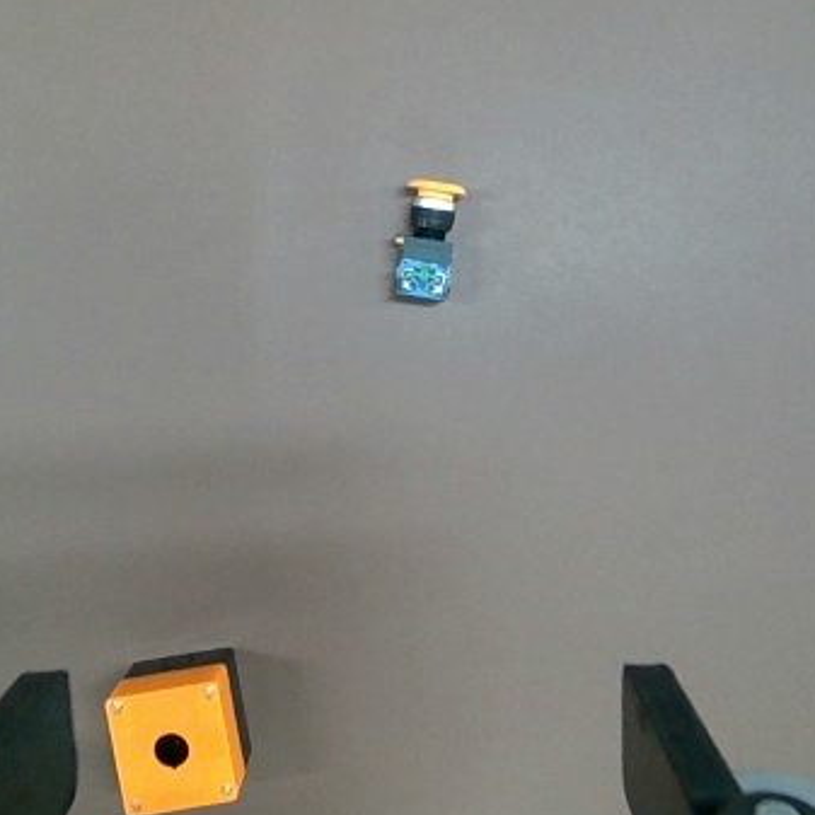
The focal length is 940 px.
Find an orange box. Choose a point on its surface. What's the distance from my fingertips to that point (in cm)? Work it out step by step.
Where the fingertips would meet: at (348, 685), depth ≈ 16.4 cm
Orange box: at (175, 709), depth ≈ 58.3 cm
Ahead = object depth - fingertip depth = 58.3 - 16.4 = 41.9 cm
Right of the fingertips ≈ -13.6 cm
Down from the fingertips ≈ 16.8 cm
Distance = √(ahead² + right² + down²) = √(41.9² + (-13.6)² + 16.8²) = 47.1 cm
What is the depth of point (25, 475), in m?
0.64
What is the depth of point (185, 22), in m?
0.62
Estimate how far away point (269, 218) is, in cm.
63.1
